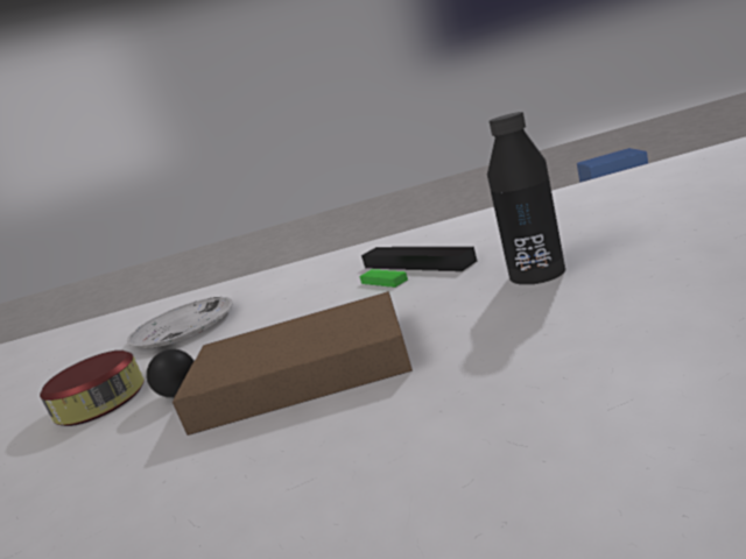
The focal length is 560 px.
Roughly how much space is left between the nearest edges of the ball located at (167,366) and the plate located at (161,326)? 0.111 m
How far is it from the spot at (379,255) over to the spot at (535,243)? 0.227 m
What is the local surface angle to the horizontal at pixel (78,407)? 90 degrees
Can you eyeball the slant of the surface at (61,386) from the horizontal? 1 degree
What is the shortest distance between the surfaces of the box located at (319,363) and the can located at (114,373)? 0.074 m
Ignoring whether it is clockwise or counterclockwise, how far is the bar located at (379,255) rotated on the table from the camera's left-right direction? 45 degrees
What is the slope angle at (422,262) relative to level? 89 degrees
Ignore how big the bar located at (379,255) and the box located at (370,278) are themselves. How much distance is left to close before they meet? 0.024 m
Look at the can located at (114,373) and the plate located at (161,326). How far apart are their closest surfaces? 0.055 m
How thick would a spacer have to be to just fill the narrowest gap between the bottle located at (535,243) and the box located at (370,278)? 0.119 m
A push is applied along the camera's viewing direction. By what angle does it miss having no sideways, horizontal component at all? 72 degrees
